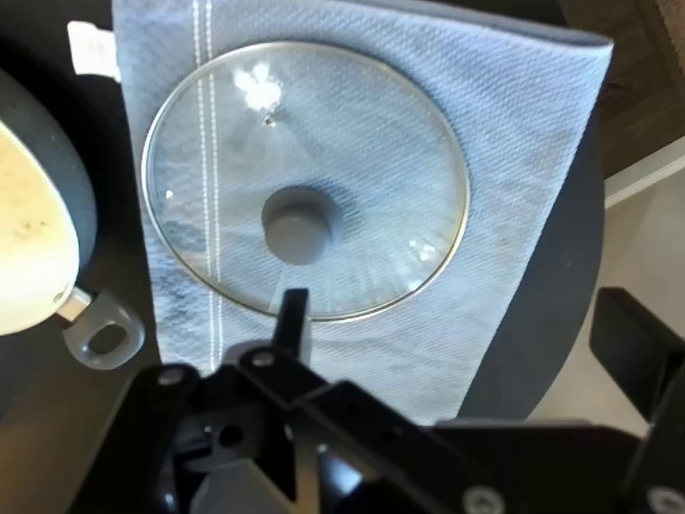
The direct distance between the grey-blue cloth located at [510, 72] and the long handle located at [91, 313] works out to 0.382 metres.
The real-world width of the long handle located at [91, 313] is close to 0.071 metres.
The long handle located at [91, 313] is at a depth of 0.441 metres.
